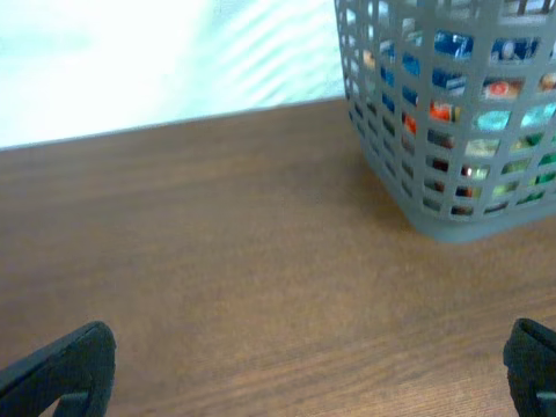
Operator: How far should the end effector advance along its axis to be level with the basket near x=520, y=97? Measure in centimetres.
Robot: 15.8 centimetres.
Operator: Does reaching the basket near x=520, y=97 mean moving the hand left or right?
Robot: Right.
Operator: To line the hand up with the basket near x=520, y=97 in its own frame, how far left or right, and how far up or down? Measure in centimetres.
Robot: 11.7 centimetres to the right, 3.4 centimetres up.
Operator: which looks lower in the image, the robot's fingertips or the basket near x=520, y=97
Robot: The robot's fingertips.
